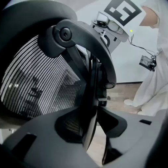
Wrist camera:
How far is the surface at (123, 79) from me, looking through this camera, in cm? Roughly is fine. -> About 80 cm.
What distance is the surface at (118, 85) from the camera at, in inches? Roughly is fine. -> About 37 in.
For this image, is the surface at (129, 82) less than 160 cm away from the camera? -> Yes.
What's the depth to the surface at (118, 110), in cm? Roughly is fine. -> About 72 cm.
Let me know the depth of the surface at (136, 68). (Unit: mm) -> About 529 mm.
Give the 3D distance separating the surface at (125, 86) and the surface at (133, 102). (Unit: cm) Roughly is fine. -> About 38 cm.
